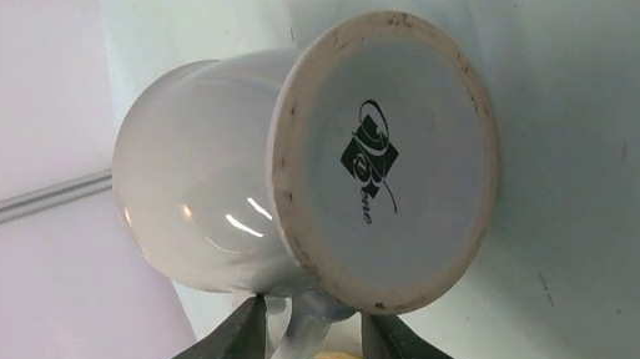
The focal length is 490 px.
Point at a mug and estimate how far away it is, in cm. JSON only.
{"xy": [321, 177], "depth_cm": 10.0}
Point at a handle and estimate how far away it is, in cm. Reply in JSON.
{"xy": [313, 314], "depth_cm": 14.4}
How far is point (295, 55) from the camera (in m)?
0.130
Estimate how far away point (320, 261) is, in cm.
9.9
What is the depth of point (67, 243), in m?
0.888
